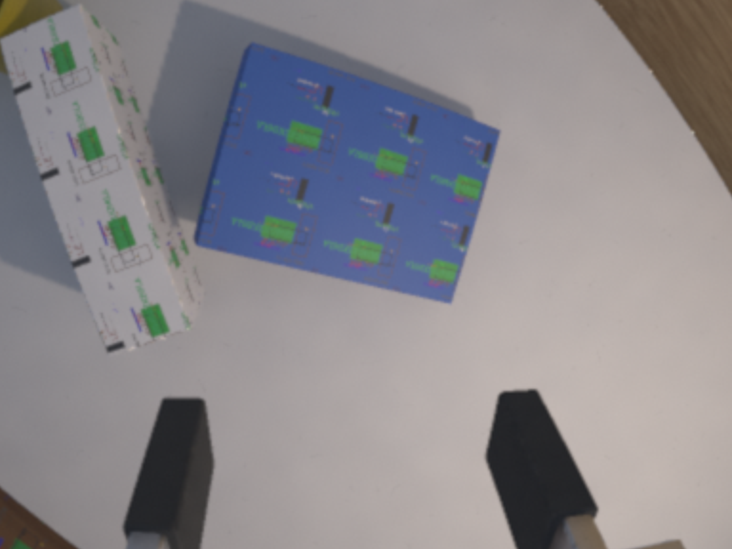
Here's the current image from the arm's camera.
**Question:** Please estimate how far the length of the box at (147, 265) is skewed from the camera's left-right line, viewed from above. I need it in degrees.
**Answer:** 72°

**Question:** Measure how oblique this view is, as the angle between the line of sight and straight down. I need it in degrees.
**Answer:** 15°

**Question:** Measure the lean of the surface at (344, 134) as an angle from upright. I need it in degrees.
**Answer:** 80°

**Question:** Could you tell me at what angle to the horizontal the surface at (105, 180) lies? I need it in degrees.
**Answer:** 0°

